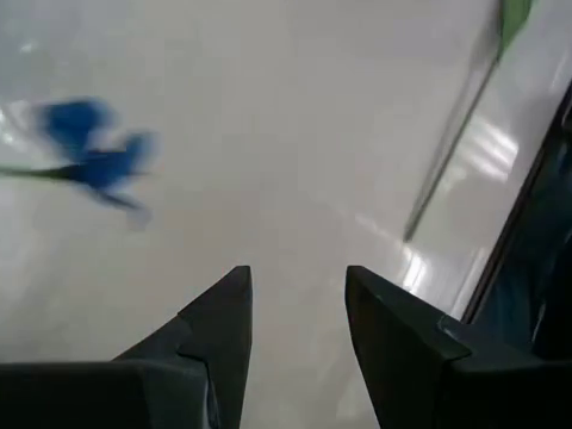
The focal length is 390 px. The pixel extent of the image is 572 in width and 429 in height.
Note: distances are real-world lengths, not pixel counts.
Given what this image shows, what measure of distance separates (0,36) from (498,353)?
0.274 metres

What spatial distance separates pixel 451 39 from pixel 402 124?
3.64 inches

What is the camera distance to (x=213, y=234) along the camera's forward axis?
0.285m

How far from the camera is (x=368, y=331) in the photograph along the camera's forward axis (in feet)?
0.290

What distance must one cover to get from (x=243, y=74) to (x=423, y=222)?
223mm

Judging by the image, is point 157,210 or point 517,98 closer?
point 157,210

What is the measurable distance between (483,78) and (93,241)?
1.242 feet

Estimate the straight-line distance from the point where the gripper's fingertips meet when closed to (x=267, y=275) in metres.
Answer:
0.204

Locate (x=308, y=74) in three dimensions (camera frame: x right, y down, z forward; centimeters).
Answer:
(1.7, -11.0, 30.4)

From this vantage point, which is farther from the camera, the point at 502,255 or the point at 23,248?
the point at 502,255

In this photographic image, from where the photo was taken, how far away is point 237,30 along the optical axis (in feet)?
0.898

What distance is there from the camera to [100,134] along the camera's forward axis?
0.787ft

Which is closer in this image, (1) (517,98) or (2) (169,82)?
(2) (169,82)

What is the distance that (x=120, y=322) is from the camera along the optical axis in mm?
260

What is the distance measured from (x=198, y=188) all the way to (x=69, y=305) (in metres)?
0.115

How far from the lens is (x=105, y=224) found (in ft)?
0.813

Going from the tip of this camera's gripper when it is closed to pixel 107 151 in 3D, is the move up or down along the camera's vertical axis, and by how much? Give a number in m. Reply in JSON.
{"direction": "up", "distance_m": 0.061}

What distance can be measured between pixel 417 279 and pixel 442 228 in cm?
5.7

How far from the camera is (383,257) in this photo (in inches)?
14.43

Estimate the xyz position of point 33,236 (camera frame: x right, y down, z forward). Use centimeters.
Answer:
(-15.6, 1.4, 22.8)

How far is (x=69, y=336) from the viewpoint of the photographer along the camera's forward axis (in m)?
0.245

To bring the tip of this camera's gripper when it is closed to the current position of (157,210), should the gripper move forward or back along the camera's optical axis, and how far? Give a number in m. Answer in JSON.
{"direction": "forward", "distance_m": 0.153}

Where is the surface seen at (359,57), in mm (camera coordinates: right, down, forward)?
(60, -130, 324)

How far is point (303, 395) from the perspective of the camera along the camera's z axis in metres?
0.344

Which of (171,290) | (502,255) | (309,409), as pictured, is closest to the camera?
(171,290)

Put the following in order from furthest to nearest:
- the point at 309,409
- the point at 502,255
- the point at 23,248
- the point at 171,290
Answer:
the point at 502,255 > the point at 309,409 > the point at 171,290 > the point at 23,248

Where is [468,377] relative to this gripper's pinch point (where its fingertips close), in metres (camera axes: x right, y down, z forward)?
(0.022, 0.002, -0.056)
